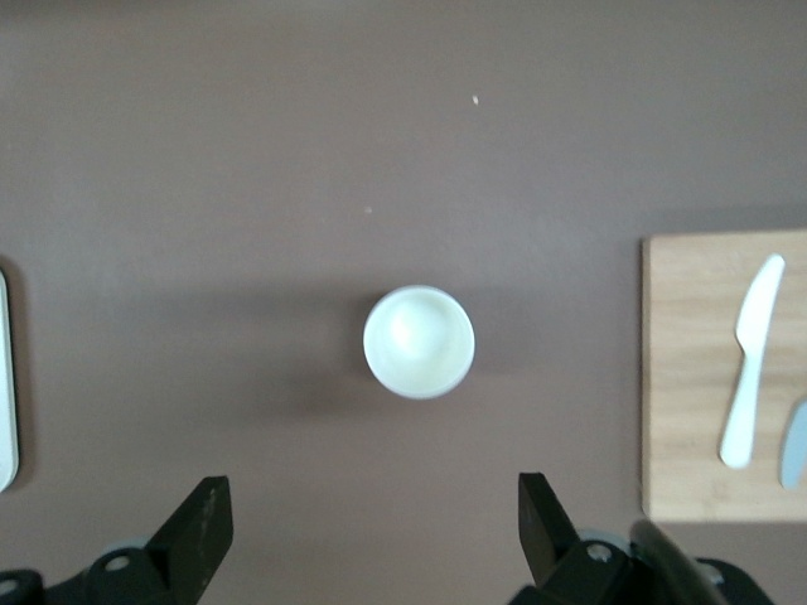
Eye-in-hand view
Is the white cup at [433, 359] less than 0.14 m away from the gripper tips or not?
No
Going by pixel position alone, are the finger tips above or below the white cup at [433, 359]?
Below
